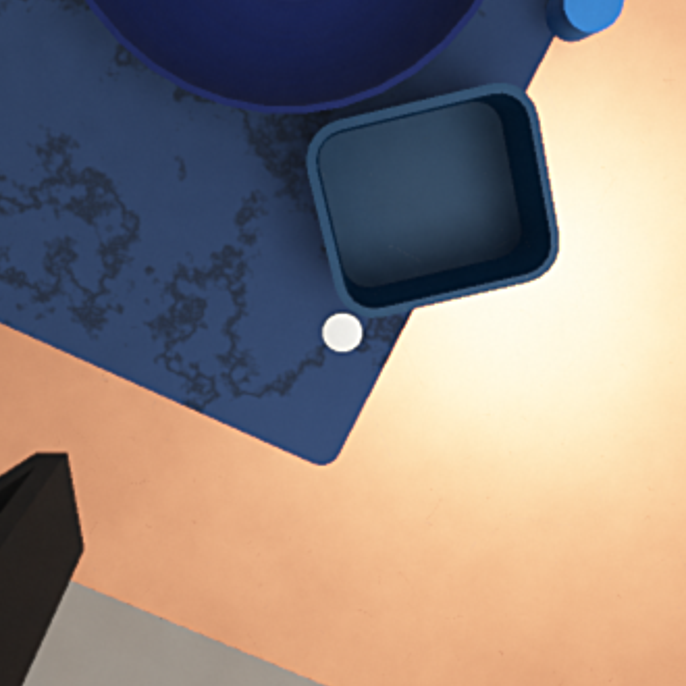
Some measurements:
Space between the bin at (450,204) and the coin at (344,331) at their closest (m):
0.013
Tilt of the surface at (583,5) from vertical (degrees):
90
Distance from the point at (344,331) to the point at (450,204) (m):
0.087
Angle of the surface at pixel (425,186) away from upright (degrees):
90
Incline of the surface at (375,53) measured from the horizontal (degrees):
52
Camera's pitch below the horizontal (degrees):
75
